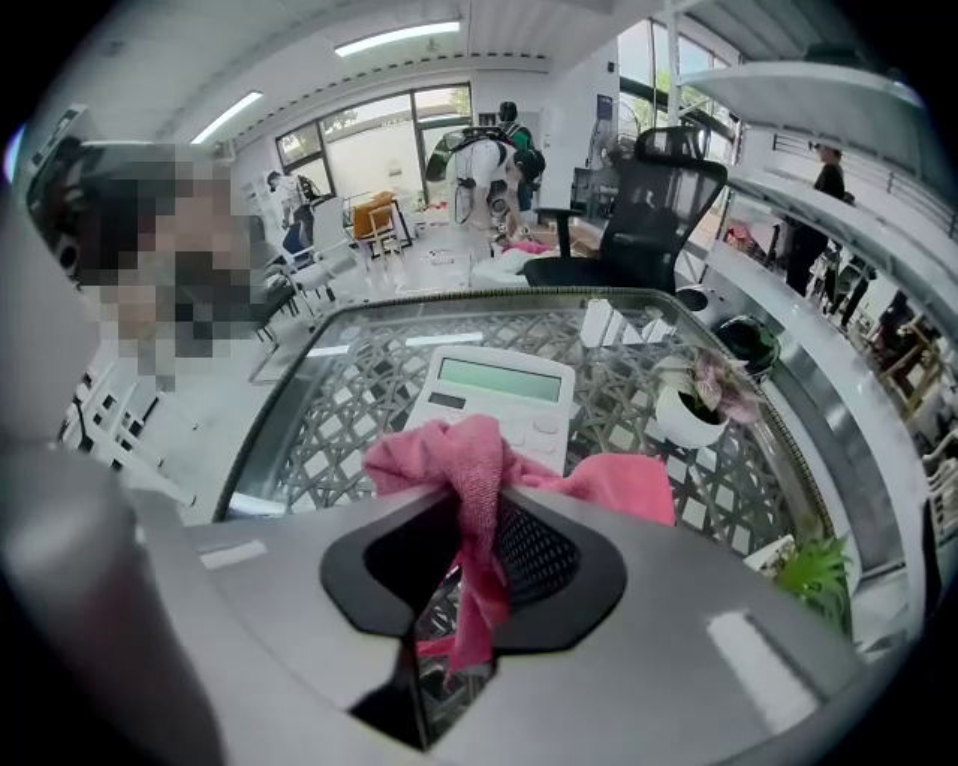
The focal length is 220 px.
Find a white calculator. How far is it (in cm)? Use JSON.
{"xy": [493, 394], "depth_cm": 16.8}
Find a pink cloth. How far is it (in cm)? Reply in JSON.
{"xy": [464, 458], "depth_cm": 9.8}
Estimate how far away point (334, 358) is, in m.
0.28
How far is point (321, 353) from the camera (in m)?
0.28
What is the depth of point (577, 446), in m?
0.18
